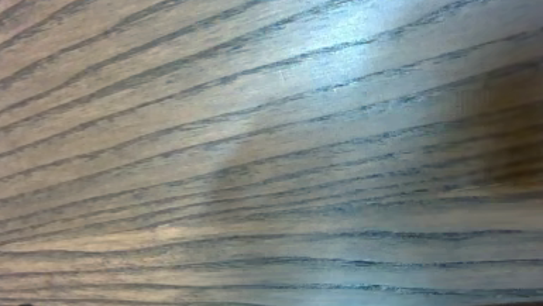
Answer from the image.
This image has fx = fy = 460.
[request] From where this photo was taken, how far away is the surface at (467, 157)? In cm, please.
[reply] about 12.4 cm
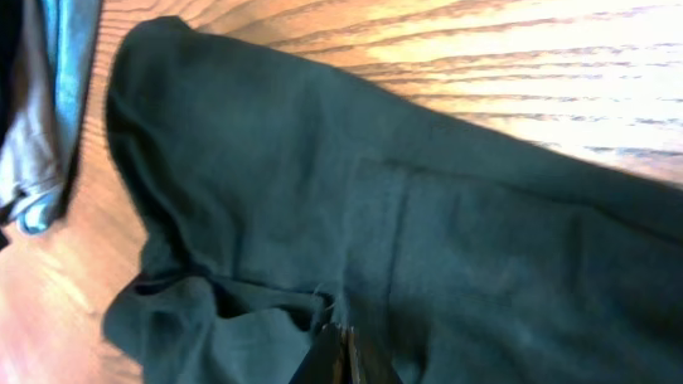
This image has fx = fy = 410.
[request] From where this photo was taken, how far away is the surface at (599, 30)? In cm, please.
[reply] about 12.5 cm
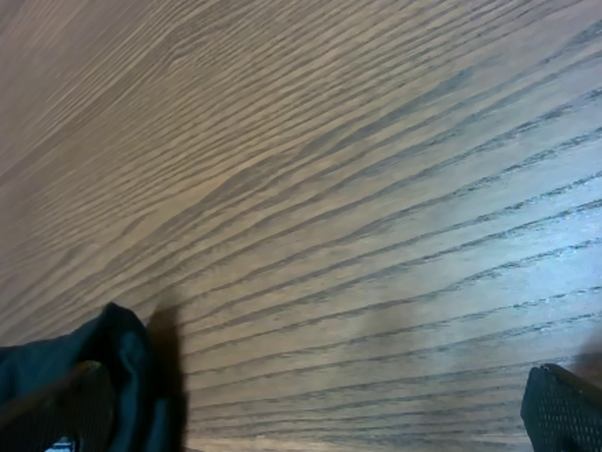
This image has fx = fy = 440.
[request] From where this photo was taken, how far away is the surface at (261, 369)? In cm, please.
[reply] about 19.4 cm
